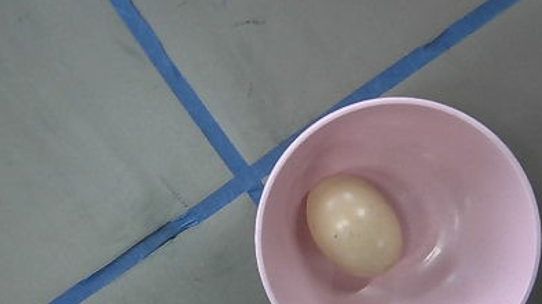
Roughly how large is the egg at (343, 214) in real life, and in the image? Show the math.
Real size ~ 5.7 cm
Edges: (315, 186), (392, 263)
Size in pixels = sqrt((392 - 315)**2 + (263 - 186)**2) = 109 px
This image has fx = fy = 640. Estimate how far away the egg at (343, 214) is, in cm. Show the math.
Distance = focal length * real size / size in pixels = 640 * 5.7 / 109 = 33.5 cm
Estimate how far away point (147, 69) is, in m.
0.357
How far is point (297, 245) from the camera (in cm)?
33.8
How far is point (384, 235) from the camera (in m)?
0.328
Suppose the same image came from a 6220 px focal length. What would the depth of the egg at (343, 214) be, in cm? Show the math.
Distance = focal length * real size / size in pixels = 6220 * 5.7 / 109 = 325.3 cm
